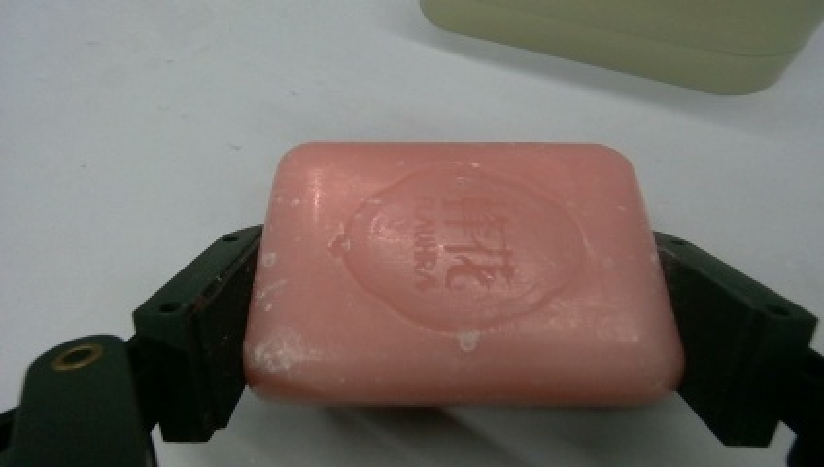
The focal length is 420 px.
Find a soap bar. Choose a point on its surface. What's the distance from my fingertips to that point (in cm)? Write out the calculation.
Where the fingertips would meet: pixel (444, 257), depth ≈ 11.2 cm
Soap bar: pixel (461, 287), depth ≈ 7.1 cm
Forward = object depth - fingertip depth = 7.1 - 11.2 = -4.1 cm
Right of the fingertips ≈ 0.0 cm
Down from the fingertips ≈ 0.2 cm
Distance = sqrt(forward^2 + right^2 + down^2) = sqrt((-4.1)^2 + 0.0^2 + 0.2^2) = 4.1 cm
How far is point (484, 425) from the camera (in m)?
0.092
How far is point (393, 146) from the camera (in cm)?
8.7
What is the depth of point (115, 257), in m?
0.118
